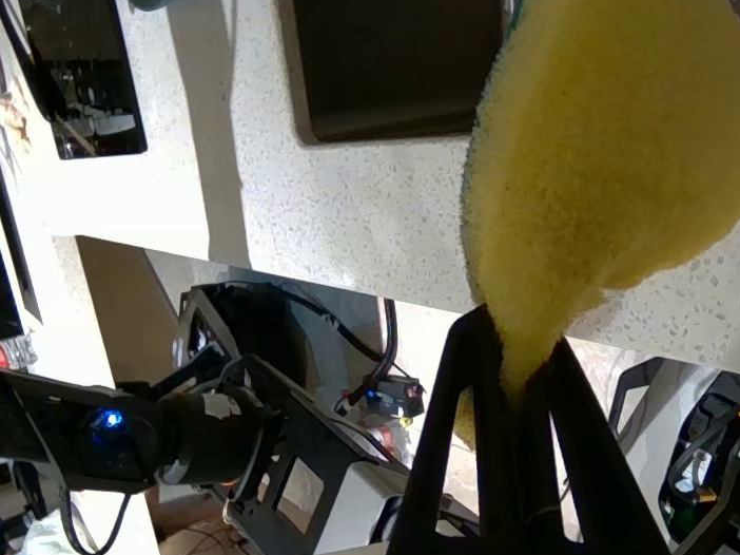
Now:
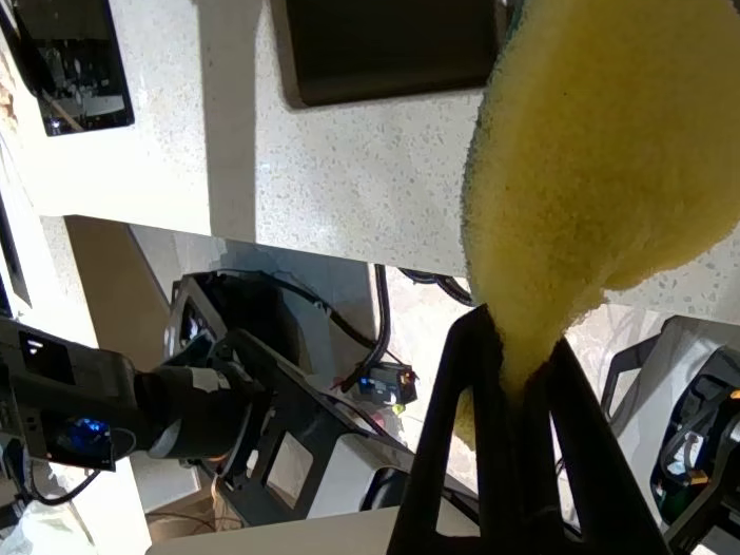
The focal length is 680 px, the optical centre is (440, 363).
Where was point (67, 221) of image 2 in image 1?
[78, 240]
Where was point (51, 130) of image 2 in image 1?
[64, 153]
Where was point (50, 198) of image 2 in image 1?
[60, 218]
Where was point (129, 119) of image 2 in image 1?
[141, 146]
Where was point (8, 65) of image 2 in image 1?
[22, 90]
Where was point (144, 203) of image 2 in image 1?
[158, 228]
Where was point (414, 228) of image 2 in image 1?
[426, 266]
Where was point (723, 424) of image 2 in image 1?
[731, 443]
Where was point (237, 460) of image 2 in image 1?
[249, 485]
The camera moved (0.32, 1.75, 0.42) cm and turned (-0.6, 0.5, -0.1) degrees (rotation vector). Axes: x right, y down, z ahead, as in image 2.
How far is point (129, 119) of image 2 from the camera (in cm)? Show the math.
In image 1: (141, 146)
Lens distortion: small
Without the rotation = (141, 146) rotated by (0.6, -0.5, 0.1) degrees = (133, 137)
Shift in y = 137 - 119 = 18 px
Pixels from centre = 137 - 363 = -226 px
Depth = (focal length * move down - pixels from centre * move ahead) / shift = (680 * 1.75 - (-226) * 0.42) / 18 = (1190 - (-94.92)) / 18 = 1284.92 / 18 = 71.4 cm
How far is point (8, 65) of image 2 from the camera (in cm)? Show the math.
In image 1: (22, 90)
Lens distortion: small
Without the rotation = (22, 90) rotated by (0.6, -0.5, 0.1) degrees = (12, 79)
Shift in y = 79 - 65 = 14 px
Pixels from centre = 79 - 363 = -284 px
Depth = (focal length * move down - pixels from centre * move ahead) / shift = (680 * 1.75 - (-284) * 0.42) / 14 = (1190 - (-119.28)) / 14 = 1309.28 / 14 = 93.5 cm
